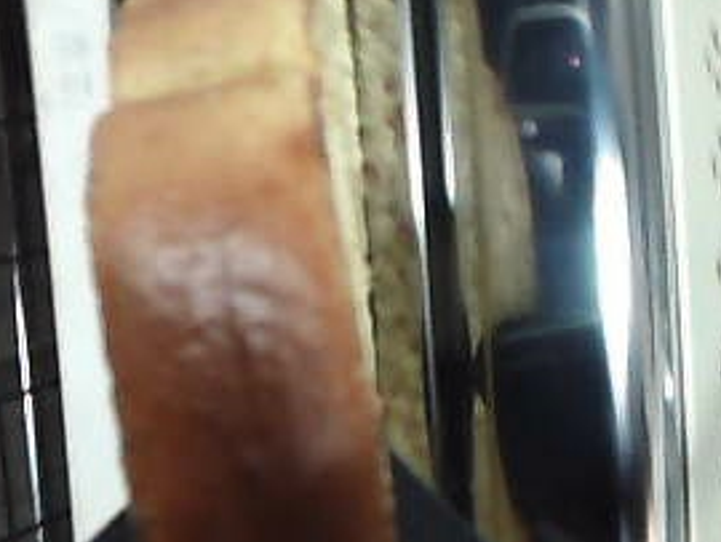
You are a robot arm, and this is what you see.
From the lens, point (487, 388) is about 14cm away.
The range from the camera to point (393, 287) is 14cm.
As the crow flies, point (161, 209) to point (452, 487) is 8cm.
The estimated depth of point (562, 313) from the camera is 14cm.
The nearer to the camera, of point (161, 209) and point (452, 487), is point (161, 209).
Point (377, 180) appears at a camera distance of 14cm.
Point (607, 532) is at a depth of 14cm.
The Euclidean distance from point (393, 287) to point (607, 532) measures 4cm.
